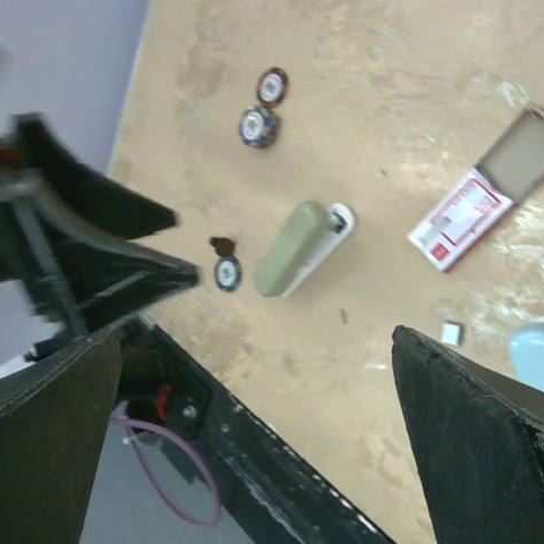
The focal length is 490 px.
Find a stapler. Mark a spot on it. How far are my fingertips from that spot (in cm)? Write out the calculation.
Where the fingertips would meet: at (250, 366), depth ≈ 14.8 cm
Stapler: at (320, 226), depth ≈ 38.8 cm
Ahead = object depth - fingertip depth = 38.8 - 14.8 = 24.0 cm
Right of the fingertips ≈ 5.1 cm
Down from the fingertips ≈ -6.8 cm
Straight-line distance = sqrt(ahead^2 + right^2 + down^2) = sqrt(24.0^2 + 5.1^2 + (-6.8)^2) = 25.5 cm
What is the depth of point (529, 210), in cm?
32.8
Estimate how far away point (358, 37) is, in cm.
42.0
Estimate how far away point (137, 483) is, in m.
0.632
